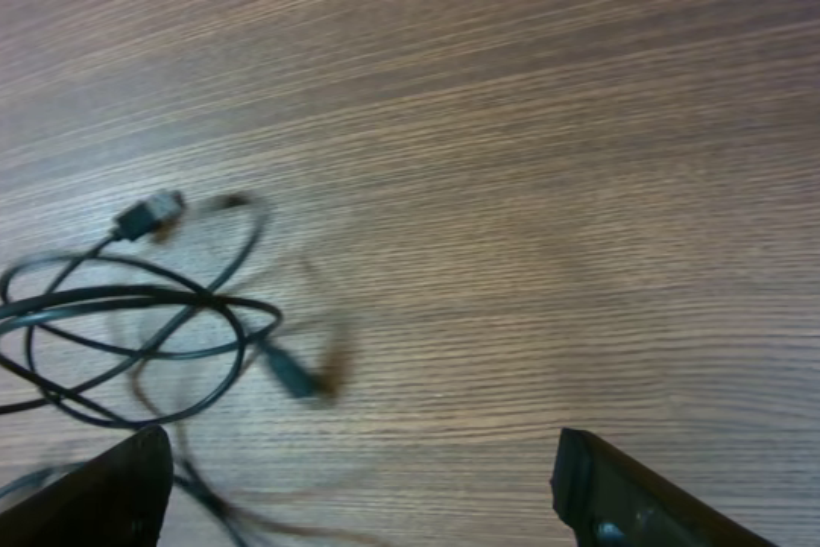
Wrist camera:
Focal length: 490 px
Should you shift left or right to be lined up with the small plug at (154, 213)?
Answer:
Left.
How far ahead of the fingertips, along the gripper's axis, is the small plug at (154, 213)?
Answer:
Approximately 16.9 cm.
